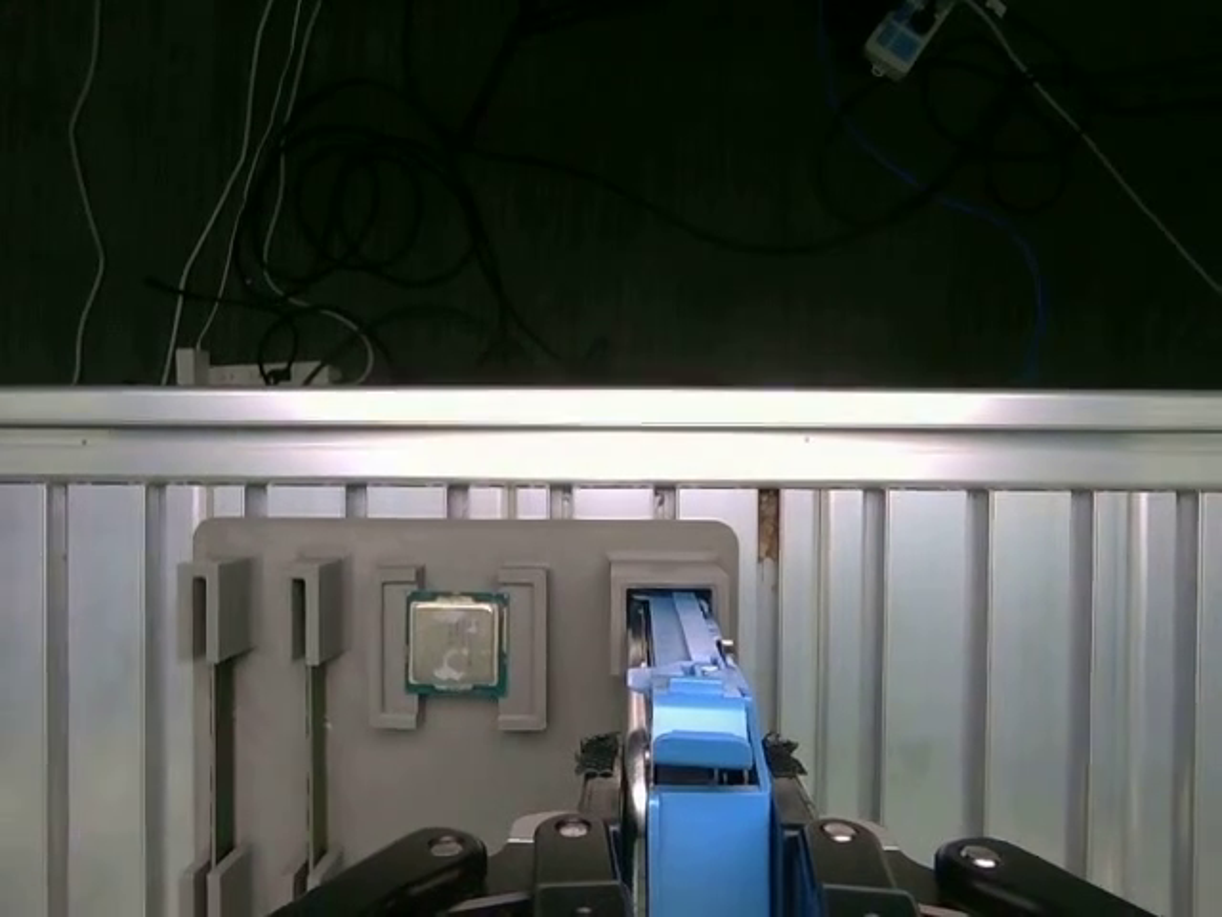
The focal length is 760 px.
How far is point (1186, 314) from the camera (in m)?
1.121
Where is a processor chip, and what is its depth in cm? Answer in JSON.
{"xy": [457, 640], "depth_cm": 27.3}
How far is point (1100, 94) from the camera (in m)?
1.106
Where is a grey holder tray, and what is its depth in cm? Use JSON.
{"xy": [287, 556], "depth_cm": 28.3}
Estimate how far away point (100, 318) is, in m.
1.156
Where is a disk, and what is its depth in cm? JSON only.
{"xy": [676, 640], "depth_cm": 19.1}
